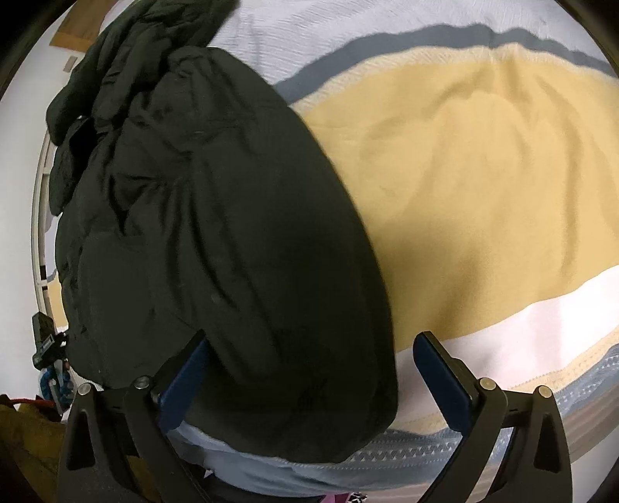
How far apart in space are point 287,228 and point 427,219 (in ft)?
0.23

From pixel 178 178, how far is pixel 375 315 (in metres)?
0.14

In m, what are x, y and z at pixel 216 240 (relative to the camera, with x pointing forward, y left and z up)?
(0.107, 0.047, 0.011)

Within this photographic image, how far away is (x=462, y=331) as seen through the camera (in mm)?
110

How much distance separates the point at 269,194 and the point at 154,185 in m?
0.10

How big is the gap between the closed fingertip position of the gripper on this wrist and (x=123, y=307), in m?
0.14

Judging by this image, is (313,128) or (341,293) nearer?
(341,293)

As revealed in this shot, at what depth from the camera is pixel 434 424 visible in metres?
0.12

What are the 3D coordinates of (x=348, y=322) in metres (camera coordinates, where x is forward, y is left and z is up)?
(0.098, -0.015, -0.025)

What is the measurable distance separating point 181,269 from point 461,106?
17.9cm

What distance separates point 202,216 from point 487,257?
149mm

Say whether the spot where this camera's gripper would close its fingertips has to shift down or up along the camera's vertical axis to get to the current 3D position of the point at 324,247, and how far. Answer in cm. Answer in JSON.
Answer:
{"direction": "up", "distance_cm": 4.3}

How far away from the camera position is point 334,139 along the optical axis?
11.5cm

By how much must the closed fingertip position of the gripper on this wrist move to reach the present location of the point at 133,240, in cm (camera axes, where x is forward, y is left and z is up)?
(0.1, 12.6, 5.2)

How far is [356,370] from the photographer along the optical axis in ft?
0.32

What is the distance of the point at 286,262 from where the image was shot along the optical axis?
0.10 m

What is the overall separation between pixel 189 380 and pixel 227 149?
0.10 m

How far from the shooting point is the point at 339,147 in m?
0.12

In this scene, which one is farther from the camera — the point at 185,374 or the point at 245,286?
the point at 245,286

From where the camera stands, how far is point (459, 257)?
4.24 inches

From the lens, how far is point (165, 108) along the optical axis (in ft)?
0.36

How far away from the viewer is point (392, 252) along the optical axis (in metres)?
0.12

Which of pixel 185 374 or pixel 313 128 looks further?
pixel 313 128

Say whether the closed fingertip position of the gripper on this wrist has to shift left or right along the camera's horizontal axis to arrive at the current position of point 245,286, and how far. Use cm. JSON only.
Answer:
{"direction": "left", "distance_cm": 3.2}

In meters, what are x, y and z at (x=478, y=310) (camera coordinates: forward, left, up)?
(0.106, -0.090, -0.026)
